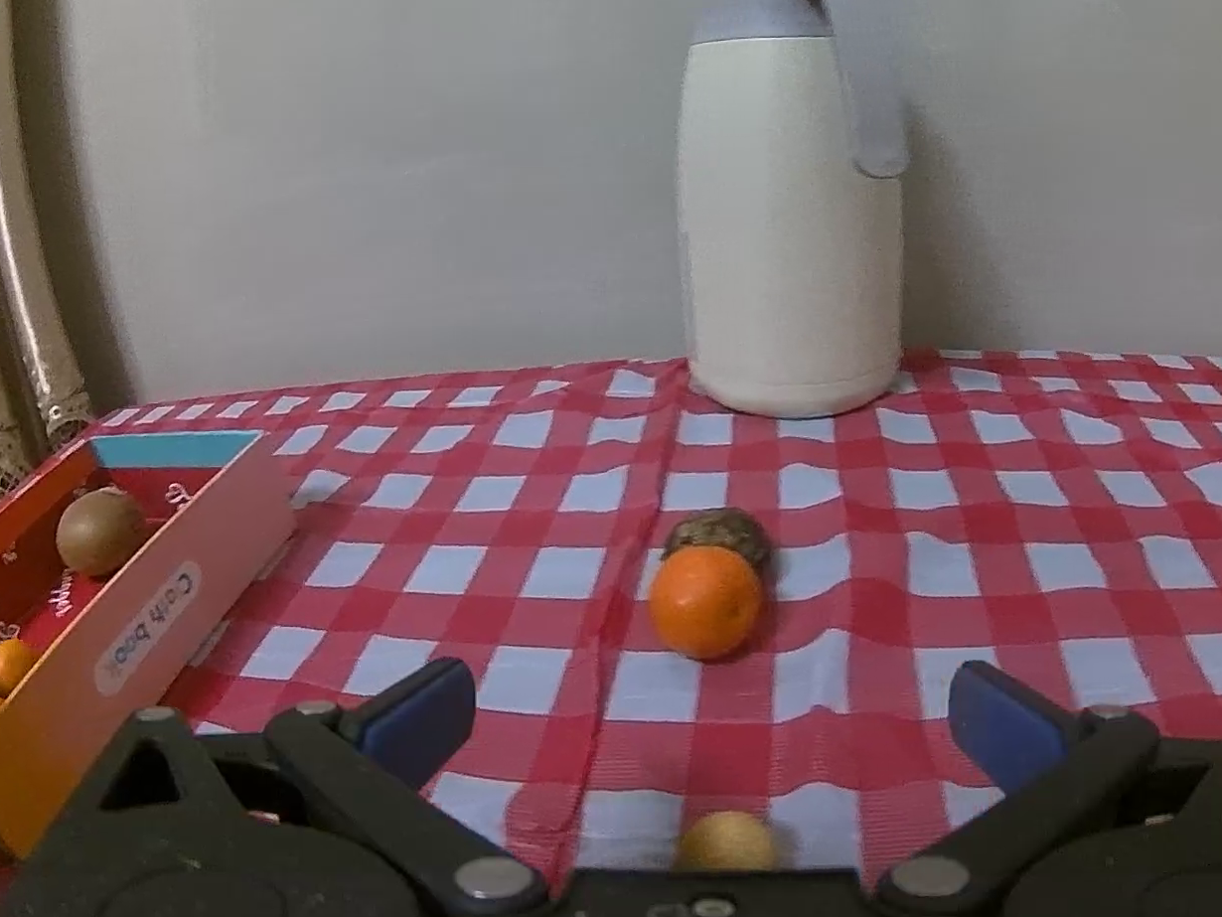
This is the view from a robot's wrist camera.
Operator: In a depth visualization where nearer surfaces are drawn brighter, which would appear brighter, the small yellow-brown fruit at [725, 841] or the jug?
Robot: The small yellow-brown fruit
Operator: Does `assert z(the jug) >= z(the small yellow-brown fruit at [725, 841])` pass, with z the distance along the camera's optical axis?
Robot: Yes
